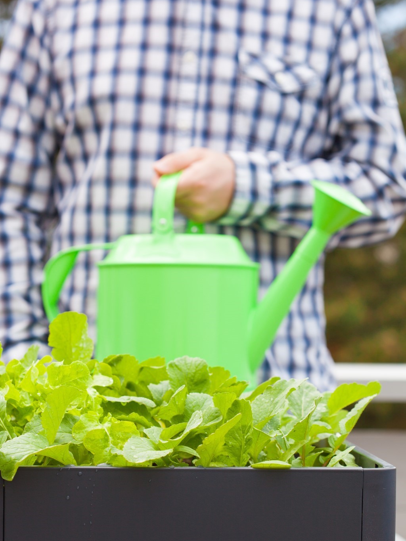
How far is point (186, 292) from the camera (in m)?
2.45
